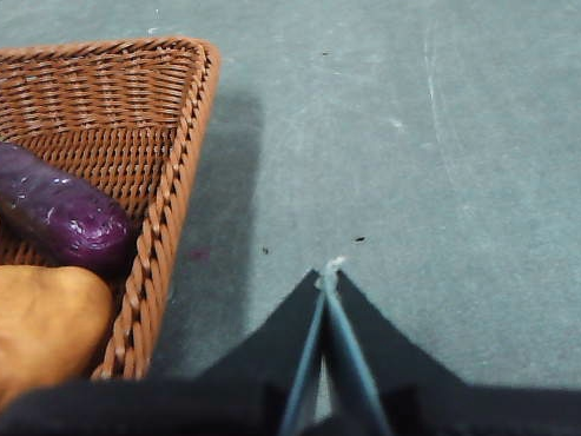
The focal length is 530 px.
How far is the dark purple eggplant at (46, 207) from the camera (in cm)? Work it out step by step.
True size ≈ 3.6 cm
Endpoints: (26, 239), (69, 173)
Size in the image = √((69 − 26)² + (239 − 173)²) = 79 px
Depth = focal length × true size / size in the image = 530 × 3.6 / 79 = 24.2 cm
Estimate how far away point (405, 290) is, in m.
0.27
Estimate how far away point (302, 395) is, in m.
0.09
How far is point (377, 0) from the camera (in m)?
0.58
